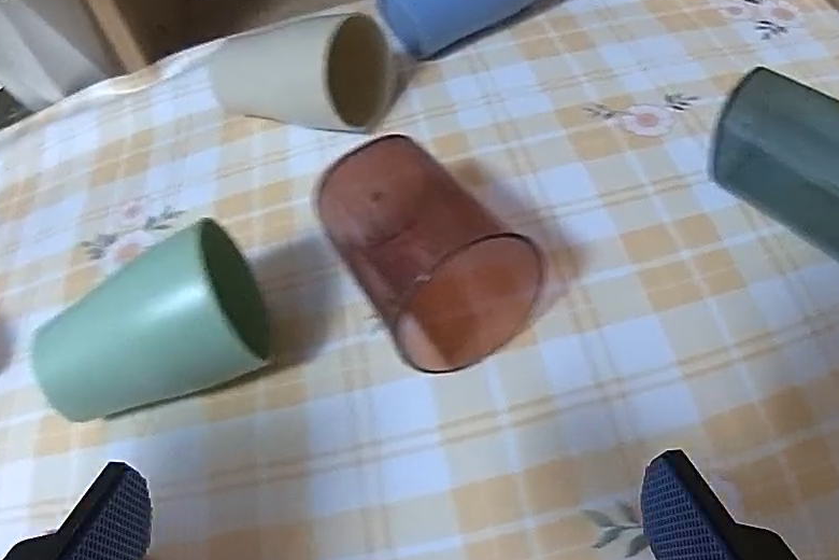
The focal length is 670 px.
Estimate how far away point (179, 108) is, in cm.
46.0
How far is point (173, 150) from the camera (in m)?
0.44
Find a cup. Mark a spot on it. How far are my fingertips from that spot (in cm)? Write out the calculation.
Where the fingertips would meet: pixel (394, 479), depth ≈ 12.9 cm
Cup: pixel (175, 324), depth ≈ 26.0 cm
Ahead = object depth - fingertip depth = 26.0 - 12.9 = 13.1 cm
Right of the fingertips ≈ -8.7 cm
Down from the fingertips ≈ -2.5 cm
Straight-line distance = √(ahead² + right² + down²) = √(13.1² + (-8.7)² + (-2.5)²) = 15.9 cm
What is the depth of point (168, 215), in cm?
39.3
